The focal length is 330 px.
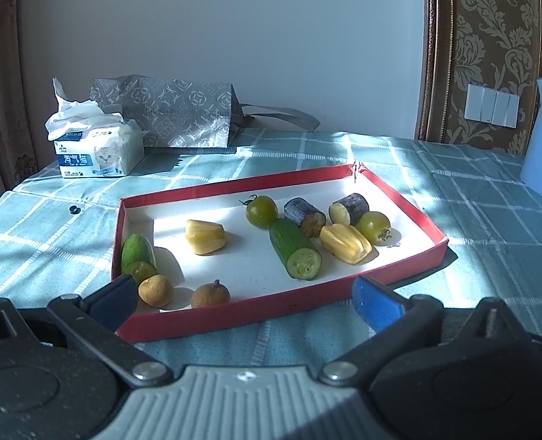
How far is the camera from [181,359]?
0.719ft

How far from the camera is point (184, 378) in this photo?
0.057 meters

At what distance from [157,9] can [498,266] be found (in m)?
0.935

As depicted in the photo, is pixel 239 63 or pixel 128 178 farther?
pixel 239 63

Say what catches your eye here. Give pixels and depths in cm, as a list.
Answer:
- red tray (279,300): 24.3 cm
- grey patterned bag (177,113): 54.9 cm
- tissue pack (99,150): 44.6 cm

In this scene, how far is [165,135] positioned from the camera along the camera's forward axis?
0.551m

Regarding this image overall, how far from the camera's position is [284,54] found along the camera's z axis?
747mm

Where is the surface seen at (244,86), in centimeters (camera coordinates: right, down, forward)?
(-6.7, -35.0, 80.2)

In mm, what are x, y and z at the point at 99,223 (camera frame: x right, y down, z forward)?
(-212, 7, 365)

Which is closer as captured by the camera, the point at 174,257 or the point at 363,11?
the point at 174,257

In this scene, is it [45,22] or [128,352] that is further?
[45,22]

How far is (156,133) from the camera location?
21.65 inches

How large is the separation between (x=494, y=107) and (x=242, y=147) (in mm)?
653

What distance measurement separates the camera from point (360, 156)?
0.565 m

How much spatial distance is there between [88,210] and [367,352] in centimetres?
41.7

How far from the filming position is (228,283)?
288 mm

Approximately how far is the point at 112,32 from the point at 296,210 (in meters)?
0.823

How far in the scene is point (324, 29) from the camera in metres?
0.700
